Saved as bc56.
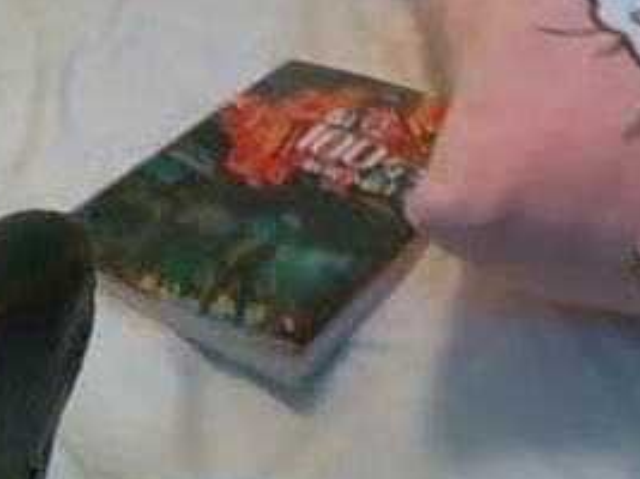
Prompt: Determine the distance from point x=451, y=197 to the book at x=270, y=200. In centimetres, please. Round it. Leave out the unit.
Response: 15

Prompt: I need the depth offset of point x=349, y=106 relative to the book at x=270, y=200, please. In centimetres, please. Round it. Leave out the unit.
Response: 7

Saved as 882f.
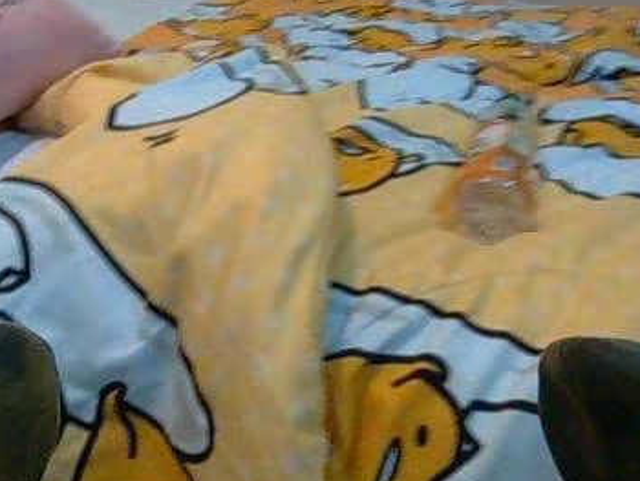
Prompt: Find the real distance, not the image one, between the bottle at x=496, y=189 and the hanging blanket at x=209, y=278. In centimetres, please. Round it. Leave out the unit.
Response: 21

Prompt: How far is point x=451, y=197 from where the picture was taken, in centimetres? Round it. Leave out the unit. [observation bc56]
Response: 30

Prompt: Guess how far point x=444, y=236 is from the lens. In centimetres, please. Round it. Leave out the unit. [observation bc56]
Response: 30

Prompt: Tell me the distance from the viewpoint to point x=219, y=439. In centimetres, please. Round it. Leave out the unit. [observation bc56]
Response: 36

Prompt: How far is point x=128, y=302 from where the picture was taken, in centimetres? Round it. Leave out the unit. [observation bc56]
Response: 40

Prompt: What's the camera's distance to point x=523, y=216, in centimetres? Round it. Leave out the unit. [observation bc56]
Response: 29

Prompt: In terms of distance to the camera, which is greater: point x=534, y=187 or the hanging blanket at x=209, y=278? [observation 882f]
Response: point x=534, y=187

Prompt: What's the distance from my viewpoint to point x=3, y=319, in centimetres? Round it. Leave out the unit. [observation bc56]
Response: 8

